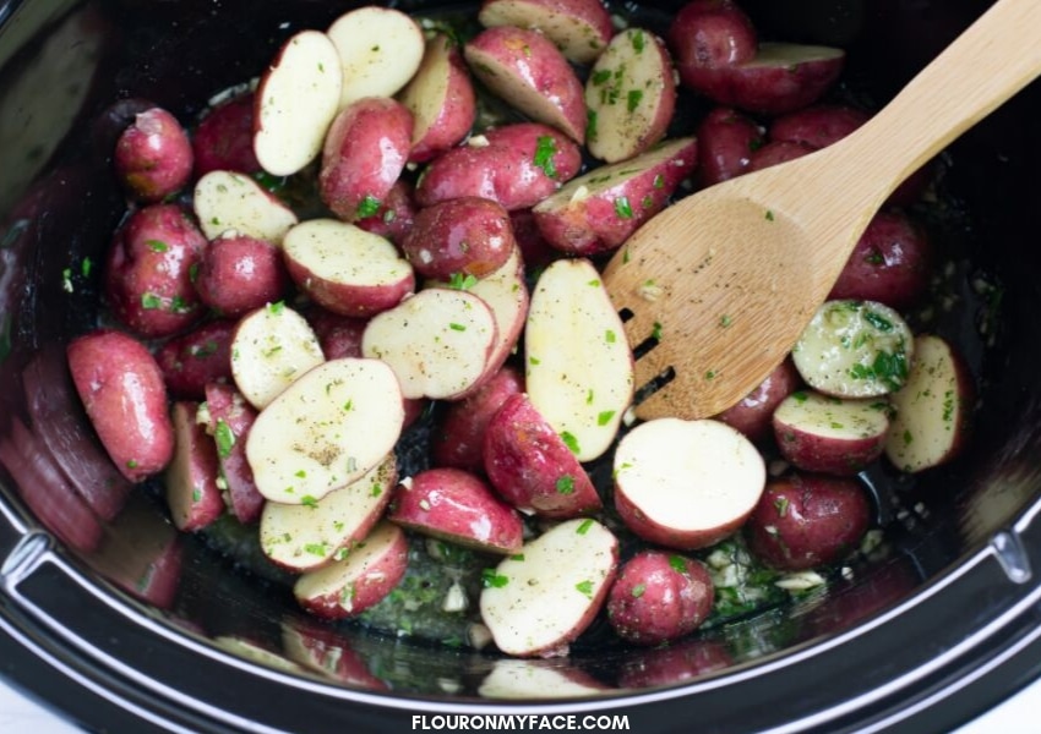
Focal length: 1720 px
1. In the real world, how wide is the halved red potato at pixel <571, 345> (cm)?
3.2
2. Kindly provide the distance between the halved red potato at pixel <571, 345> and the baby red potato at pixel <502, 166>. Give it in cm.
6.1
